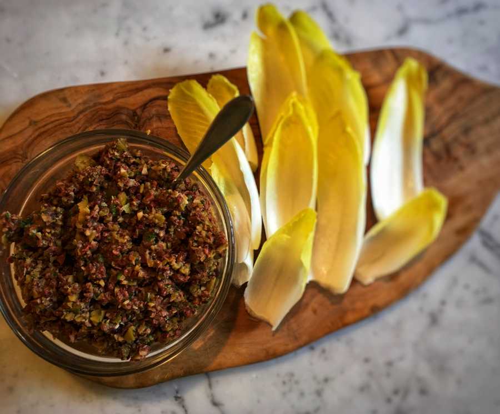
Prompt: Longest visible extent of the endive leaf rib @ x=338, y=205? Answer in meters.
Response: 0.123m

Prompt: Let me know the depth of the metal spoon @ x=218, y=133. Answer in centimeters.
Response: 45.8cm

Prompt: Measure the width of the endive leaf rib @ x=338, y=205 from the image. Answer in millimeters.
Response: 32mm

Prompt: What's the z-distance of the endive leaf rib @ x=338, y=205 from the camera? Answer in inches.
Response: 20.8in

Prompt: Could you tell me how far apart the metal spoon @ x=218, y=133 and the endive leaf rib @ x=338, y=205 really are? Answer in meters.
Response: 0.115m

